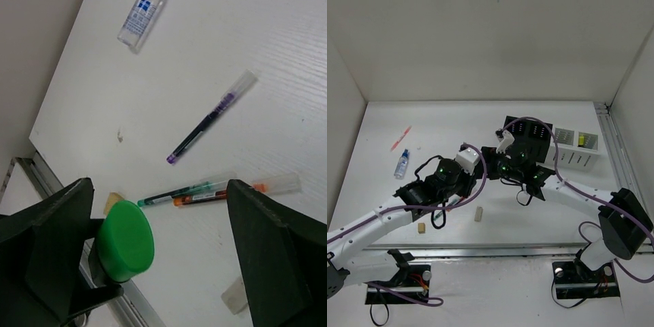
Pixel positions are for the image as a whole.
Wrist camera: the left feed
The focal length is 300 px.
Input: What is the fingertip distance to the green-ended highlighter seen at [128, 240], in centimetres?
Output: approx. 4.5 centimetres
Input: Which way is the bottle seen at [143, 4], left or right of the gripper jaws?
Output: left
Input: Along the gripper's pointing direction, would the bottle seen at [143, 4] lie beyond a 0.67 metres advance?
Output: no
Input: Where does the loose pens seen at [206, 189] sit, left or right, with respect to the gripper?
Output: right
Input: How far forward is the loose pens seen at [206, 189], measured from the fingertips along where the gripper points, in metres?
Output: approx. 0.094 metres
